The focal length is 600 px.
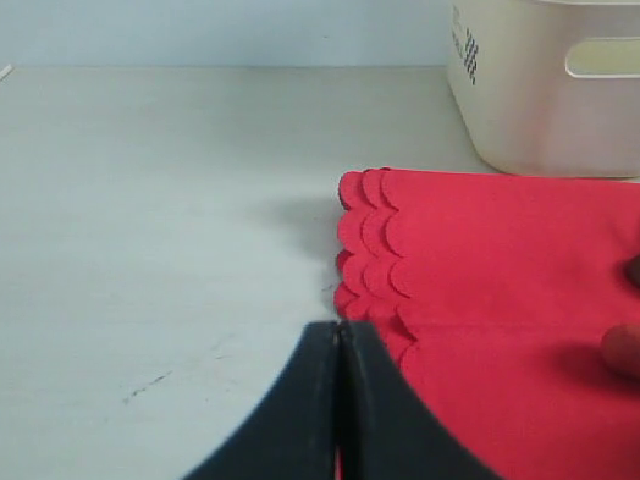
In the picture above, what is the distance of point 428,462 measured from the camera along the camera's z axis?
7.2 centimetres

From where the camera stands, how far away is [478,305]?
1.181ft

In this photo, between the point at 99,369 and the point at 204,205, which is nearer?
the point at 99,369

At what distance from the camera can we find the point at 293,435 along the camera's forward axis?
0.078m

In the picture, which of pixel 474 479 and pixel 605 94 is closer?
pixel 474 479

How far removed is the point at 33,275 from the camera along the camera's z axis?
0.400 meters

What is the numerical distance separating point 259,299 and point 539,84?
0.803ft

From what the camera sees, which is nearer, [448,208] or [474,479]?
[474,479]

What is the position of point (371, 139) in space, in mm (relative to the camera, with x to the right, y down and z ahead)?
(46, -90, 532)

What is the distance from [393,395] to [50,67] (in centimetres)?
69.1

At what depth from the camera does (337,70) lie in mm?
652

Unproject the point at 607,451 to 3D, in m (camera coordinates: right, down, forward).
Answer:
(0.135, 0.099, 0.286)

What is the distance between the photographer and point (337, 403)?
0.320ft

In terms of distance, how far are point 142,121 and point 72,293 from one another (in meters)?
0.229

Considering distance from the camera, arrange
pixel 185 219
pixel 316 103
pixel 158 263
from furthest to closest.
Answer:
pixel 316 103, pixel 185 219, pixel 158 263

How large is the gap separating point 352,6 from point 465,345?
414mm

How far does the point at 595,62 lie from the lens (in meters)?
0.513

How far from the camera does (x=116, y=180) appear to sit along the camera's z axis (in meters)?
0.486

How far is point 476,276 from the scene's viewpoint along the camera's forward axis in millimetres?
378

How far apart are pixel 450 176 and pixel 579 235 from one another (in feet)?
0.318

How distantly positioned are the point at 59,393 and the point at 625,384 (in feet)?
0.971

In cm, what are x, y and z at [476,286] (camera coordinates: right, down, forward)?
(9.7, 2.9, 37.2)

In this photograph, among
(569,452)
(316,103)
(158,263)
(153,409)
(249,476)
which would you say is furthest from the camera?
(316,103)
